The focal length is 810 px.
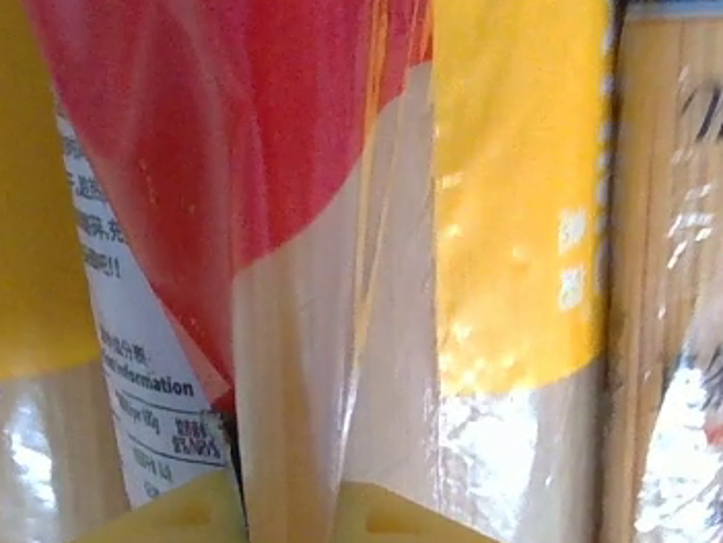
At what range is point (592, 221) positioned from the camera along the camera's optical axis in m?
0.17

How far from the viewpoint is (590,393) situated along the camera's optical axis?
0.624 feet

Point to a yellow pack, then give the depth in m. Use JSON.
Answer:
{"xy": [509, 40], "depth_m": 0.157}

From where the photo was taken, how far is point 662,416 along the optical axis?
181 millimetres

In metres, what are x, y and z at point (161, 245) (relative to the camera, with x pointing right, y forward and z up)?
(-0.021, 0.082, 0.003)

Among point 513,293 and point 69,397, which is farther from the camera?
point 513,293

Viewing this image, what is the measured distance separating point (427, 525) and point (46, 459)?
0.07 m

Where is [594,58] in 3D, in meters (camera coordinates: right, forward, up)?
(0.046, 0.165, 0.043)

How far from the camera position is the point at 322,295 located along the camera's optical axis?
7.6 centimetres

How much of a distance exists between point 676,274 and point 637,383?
0.03 metres

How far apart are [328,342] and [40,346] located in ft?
0.21

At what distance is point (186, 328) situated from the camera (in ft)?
0.27

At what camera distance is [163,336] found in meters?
0.09

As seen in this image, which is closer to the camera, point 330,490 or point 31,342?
point 330,490

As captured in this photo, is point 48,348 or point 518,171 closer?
point 48,348

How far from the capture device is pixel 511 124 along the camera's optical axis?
16.1 centimetres

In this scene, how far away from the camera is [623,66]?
0.17 metres

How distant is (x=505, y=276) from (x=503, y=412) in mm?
30
